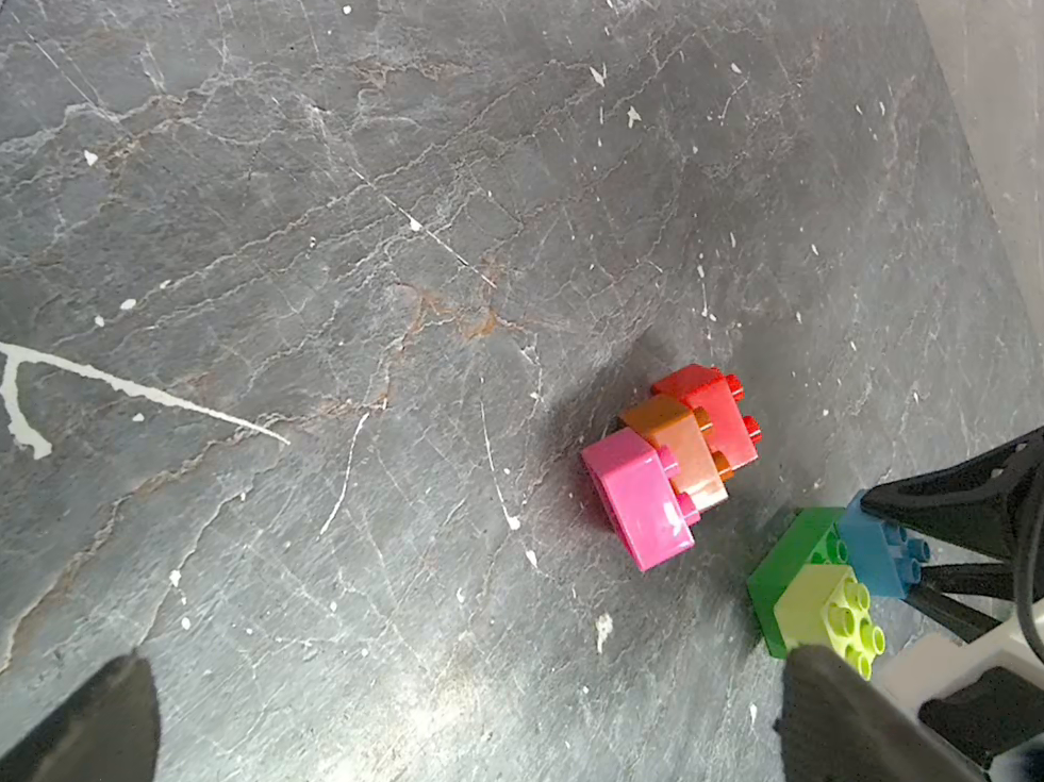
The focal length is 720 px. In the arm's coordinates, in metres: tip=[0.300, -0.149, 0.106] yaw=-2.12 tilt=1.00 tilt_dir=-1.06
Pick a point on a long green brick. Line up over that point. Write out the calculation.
Long green brick: at (784, 570)
Spot straight below the gripper: (227, 651)
Gap right in the image ~ 0.225 m
Gap up in the image ~ 0.017 m
Image right, in the arm's axes = (cos(yaw), sin(yaw)) = (cos(-2.12), sin(-2.12)) = (-0.522, -0.853)
Image up, in the arm's axes = (-sin(yaw), cos(yaw)) = (0.853, -0.522)
Move = gap right * image right + gap up * image up = 0.225 * (-0.522, -0.853) + 0.017 * (0.853, -0.522) = (-0.103, -0.201) m
Goal = tip + move = (0.300, -0.149) + (-0.103, -0.201) = (0.197, -0.350) m
Length of the move = sqrt((-0.103)**2 + (-0.201)**2) = 0.226 m
Lined up to begin with (within 0.02 m)? 0.226 >= 0.02, so no
